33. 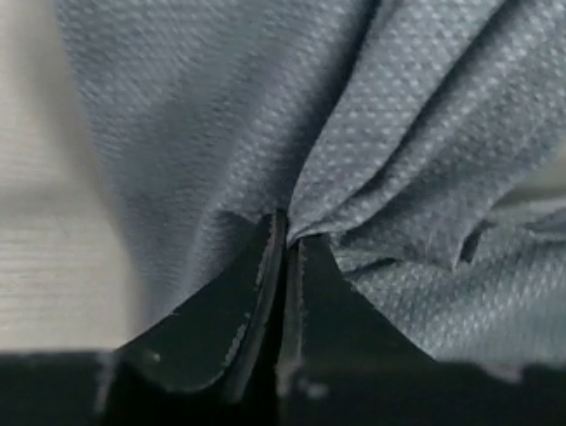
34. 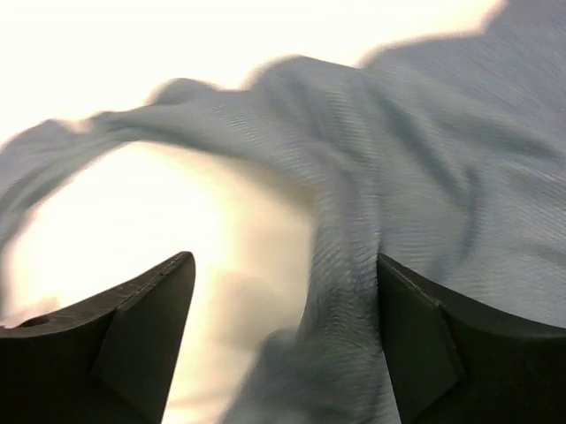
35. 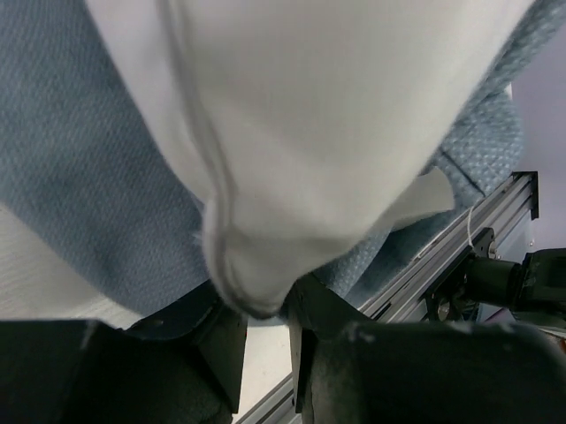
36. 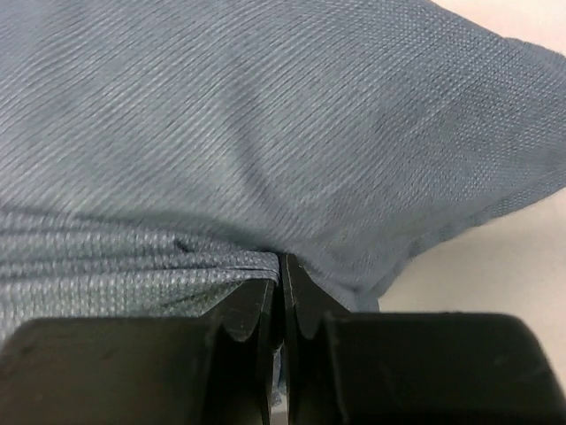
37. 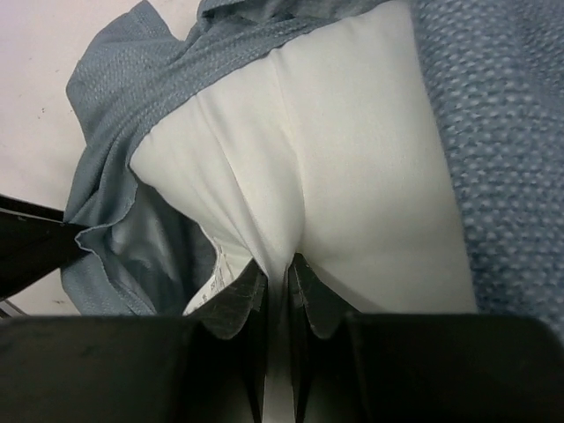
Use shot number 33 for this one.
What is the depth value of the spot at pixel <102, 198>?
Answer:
Approximately 21.3cm
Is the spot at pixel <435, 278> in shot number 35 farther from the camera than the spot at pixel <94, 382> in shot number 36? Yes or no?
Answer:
Yes
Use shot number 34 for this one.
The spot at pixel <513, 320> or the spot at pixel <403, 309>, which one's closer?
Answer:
The spot at pixel <513, 320>
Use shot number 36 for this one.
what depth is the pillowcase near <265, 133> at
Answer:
Approximately 13.6cm
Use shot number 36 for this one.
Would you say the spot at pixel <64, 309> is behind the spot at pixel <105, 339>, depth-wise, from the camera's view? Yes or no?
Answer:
Yes
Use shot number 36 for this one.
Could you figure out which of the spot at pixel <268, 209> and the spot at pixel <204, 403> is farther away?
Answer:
The spot at pixel <268, 209>
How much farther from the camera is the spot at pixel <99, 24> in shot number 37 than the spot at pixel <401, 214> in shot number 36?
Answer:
23.1cm
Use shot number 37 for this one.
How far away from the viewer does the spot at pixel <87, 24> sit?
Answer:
Approximately 39.6cm
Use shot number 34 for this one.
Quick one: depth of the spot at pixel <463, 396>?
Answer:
Approximately 6.9cm
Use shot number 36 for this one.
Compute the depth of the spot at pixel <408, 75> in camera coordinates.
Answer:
Approximately 14.8cm
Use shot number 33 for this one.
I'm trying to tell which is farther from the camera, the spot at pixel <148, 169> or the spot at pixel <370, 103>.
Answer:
The spot at pixel <148, 169>
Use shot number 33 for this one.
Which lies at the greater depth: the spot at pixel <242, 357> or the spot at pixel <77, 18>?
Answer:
The spot at pixel <77, 18>
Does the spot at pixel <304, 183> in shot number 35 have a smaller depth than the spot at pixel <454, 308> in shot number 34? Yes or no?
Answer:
No
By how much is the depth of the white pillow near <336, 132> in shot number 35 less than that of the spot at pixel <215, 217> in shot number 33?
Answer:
5.6cm
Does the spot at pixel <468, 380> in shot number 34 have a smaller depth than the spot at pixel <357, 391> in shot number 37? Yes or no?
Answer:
No
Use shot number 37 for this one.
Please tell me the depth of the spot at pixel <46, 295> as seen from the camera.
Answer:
Approximately 40.4cm
